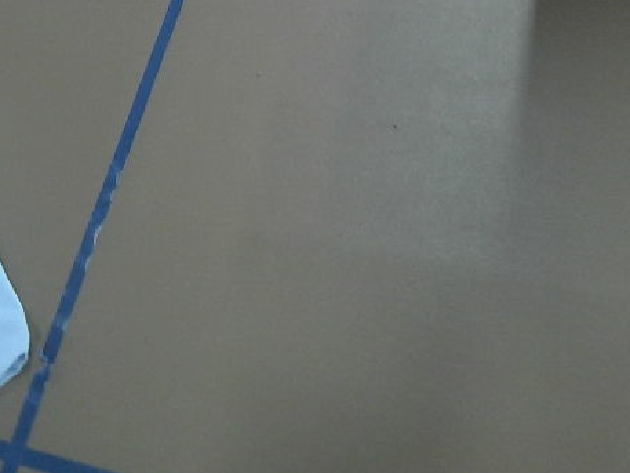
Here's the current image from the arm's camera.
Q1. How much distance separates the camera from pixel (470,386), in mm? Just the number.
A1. 360

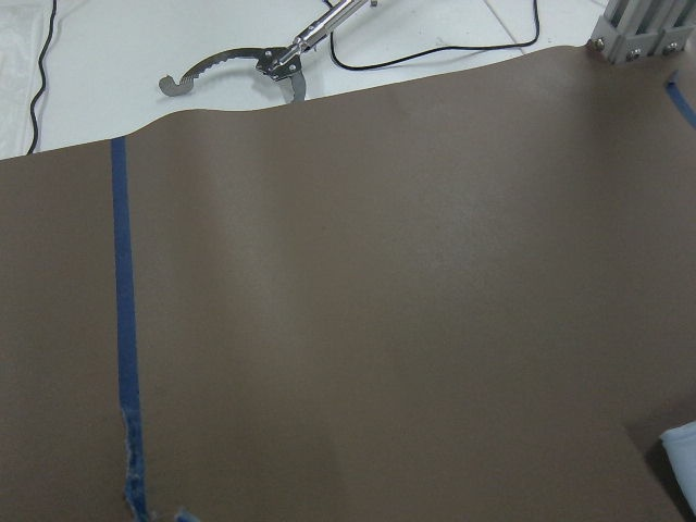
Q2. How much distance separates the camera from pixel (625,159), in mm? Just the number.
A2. 341

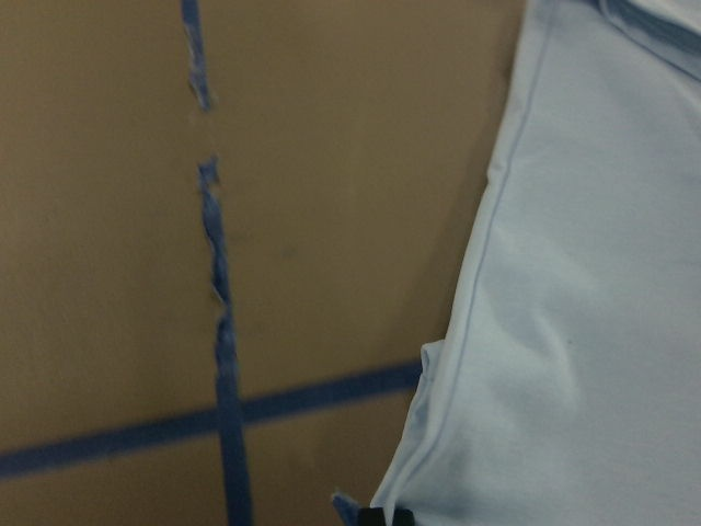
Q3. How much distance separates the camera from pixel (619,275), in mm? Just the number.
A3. 201

